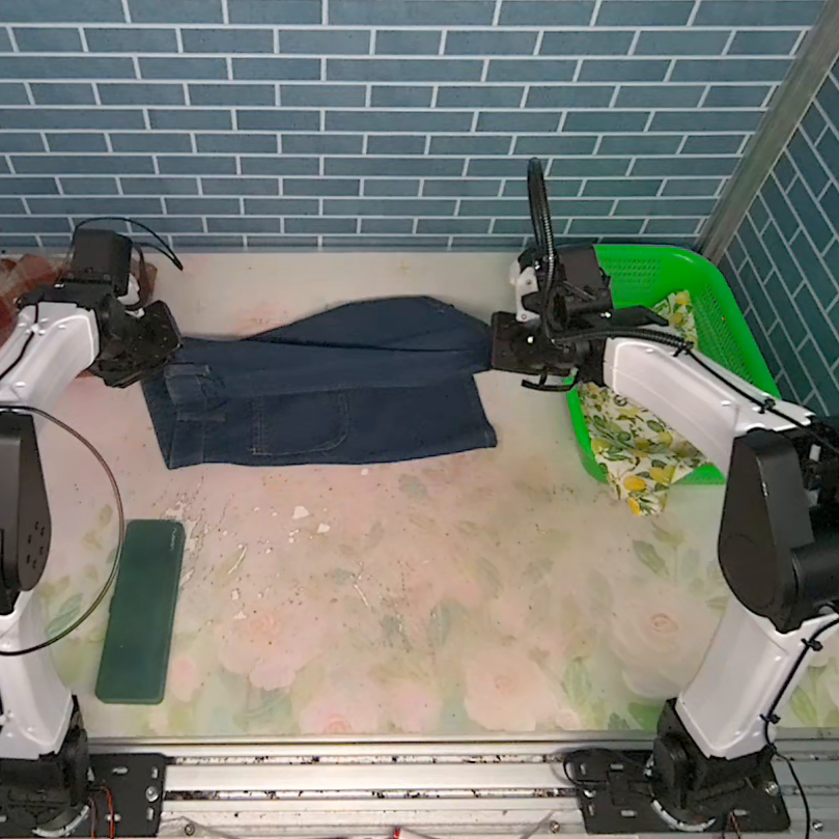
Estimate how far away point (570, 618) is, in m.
0.872
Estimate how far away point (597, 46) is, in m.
1.002
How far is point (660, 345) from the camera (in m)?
0.655
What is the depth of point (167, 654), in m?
0.836
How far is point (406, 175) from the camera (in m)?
1.169
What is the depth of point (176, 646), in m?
0.849
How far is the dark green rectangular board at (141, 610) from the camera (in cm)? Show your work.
Physical size ≈ 8.7 cm
Opposite edges: (103, 605), (179, 616)
Size in the image = √((179 − 103)² + (616 − 605)²) = 77 px
Focal length ≈ 760 px
Depth = focal length × physical size / size in the image = 760 × 8.7 / 77 = 85.9 cm
